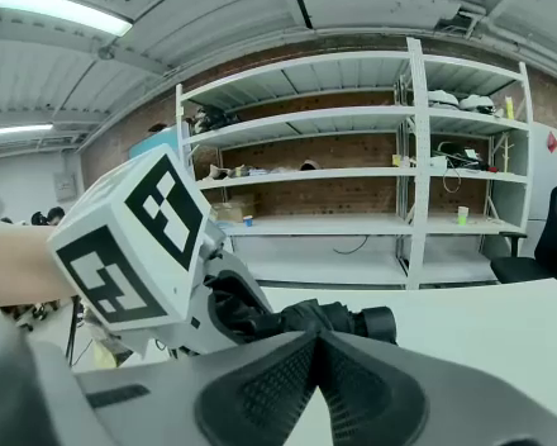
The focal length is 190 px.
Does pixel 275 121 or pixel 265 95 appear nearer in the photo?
pixel 275 121

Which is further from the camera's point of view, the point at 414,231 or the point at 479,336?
the point at 414,231

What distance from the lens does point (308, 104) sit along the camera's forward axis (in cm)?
177.4

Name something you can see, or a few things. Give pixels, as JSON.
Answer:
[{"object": "umbrella", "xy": [315, 318]}]

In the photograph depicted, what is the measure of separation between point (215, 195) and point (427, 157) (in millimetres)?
2216

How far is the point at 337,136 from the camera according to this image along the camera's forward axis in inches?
68.69

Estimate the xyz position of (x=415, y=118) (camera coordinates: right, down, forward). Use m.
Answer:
(0.848, -0.712, 0.964)

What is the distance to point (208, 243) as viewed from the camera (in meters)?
0.141

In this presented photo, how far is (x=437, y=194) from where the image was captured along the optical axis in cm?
148.1

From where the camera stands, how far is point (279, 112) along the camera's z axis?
1.895m

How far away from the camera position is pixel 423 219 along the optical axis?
107.2 cm

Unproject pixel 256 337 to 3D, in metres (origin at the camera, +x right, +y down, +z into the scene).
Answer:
(-0.024, 0.102, 0.158)

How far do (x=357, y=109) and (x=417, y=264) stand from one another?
1182 mm

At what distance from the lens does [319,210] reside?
197.5 centimetres

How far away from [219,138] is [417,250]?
6.105ft

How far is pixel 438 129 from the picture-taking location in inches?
50.49

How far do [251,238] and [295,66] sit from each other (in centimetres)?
177.7

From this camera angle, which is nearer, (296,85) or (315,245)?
(296,85)
